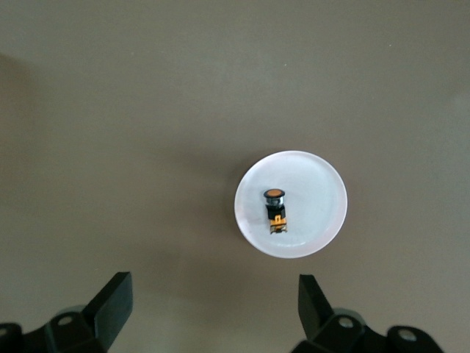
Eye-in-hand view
| planar fingertip move to the plate @ <316, 189> | 148 millimeters right; 3 millimeters up |
